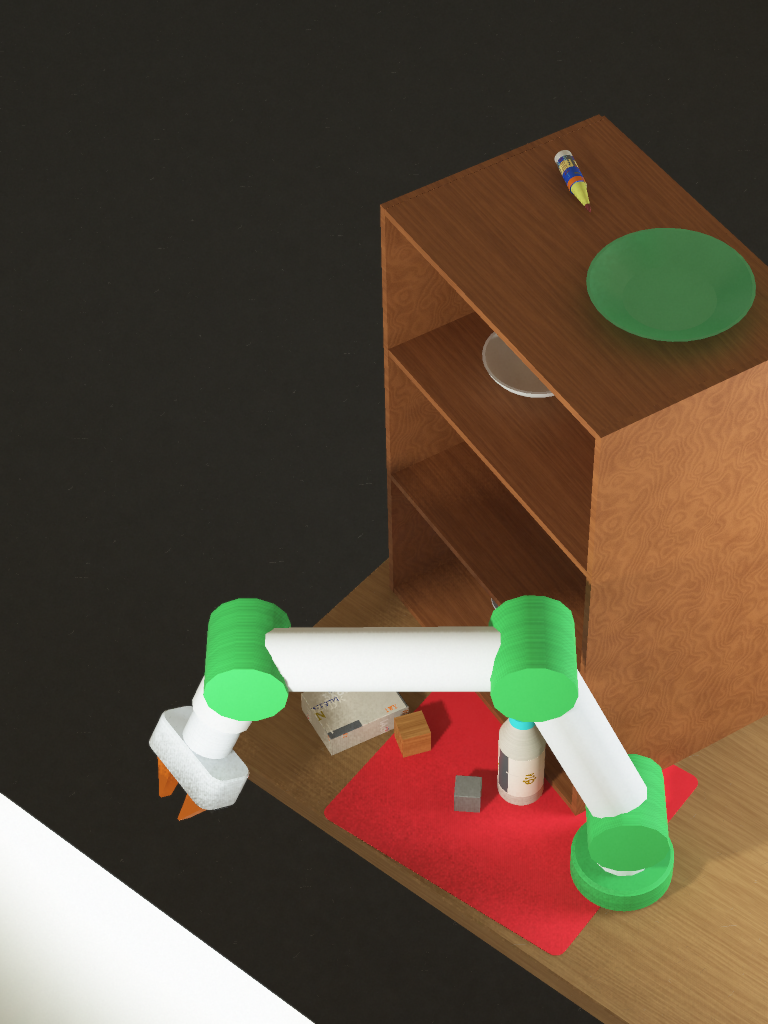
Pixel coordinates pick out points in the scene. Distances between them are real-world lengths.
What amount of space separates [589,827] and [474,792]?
0.577 feet

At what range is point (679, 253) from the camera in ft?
7.723

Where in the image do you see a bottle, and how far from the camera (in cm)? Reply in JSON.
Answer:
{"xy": [521, 762], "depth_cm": 258.4}

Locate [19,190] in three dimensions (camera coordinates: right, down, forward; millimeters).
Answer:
(-650, -573, 4392)

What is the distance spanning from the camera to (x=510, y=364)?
253.7 cm

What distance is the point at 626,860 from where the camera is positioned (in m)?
2.492

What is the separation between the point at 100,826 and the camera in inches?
136.08

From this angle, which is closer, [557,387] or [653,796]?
[557,387]

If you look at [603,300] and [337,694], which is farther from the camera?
[337,694]

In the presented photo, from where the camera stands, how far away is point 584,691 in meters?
2.351

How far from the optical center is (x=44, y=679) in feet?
11.931

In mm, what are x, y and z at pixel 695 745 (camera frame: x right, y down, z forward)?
(338, 253, 2673)

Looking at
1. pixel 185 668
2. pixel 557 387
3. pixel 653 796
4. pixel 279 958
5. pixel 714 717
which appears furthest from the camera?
pixel 185 668

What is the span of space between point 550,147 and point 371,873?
127.2cm

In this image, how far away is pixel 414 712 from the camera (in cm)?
268.8

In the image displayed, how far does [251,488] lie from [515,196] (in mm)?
1523

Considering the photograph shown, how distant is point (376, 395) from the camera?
402.6 cm

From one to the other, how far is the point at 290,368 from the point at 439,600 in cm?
130.9
